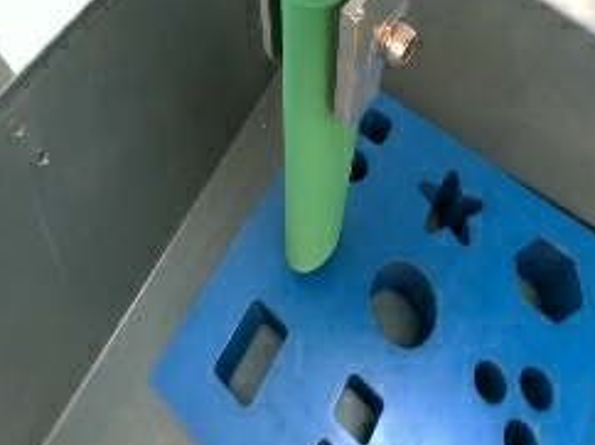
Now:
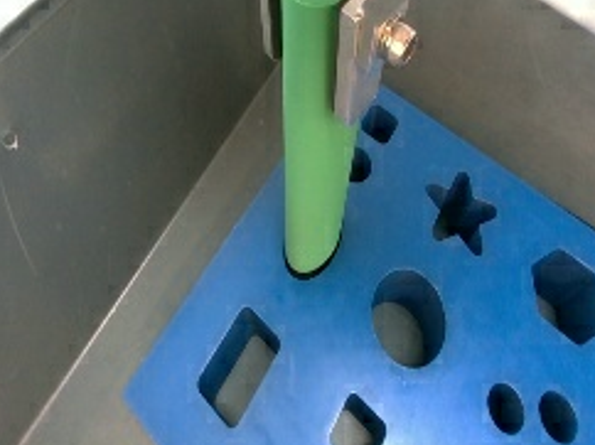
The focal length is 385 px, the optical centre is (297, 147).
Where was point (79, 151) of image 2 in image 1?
[101, 163]
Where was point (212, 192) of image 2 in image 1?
[221, 194]
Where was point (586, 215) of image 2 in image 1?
[568, 204]
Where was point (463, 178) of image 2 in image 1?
[453, 175]
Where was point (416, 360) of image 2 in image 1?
[411, 341]
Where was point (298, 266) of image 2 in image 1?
[300, 264]
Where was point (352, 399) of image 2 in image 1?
[353, 378]
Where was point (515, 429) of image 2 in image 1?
[498, 399]
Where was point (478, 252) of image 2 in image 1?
[466, 242]
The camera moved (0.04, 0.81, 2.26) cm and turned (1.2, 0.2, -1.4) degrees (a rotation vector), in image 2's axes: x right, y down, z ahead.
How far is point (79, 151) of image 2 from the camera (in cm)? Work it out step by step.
In image 1: (101, 163)
Lens distortion: small
Corrected for the turn = (101, 163) rotated by (-1.2, -0.2, 1.4) degrees = (99, 166)
Shift in x = 99 − 79 = 20 px
Pixels from centre = 99 − 297 = -198 px
Depth = (focal length × move right − pixels from centre × move ahead) / shift = (385 × 0.04 − (-198) × 2.26) / 20 = (15.4 − (-447.48)) / 20 = 462.88 / 20 = 23.1 cm
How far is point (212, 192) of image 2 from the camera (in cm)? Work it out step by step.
In image 1: (221, 194)
Lens distortion: small, but non-square pixels can throw off triangulation
Estimated depth ≈ 31.6 cm
